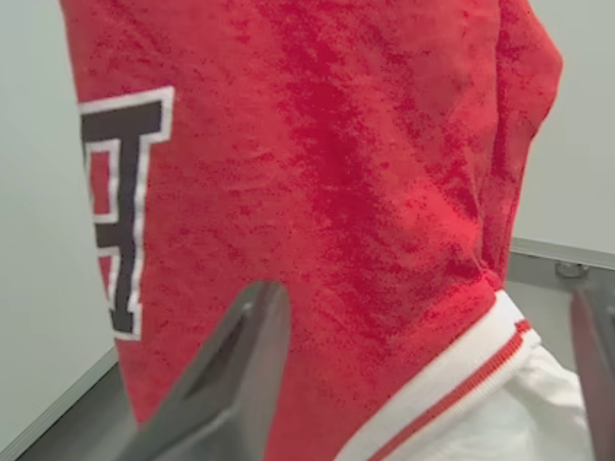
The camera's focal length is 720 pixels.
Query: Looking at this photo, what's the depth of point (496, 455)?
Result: 7.8 inches
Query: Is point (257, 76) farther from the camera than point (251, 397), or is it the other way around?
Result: point (257, 76)
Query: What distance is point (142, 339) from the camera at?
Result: 7.1 inches
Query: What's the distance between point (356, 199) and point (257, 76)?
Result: 1.5 inches
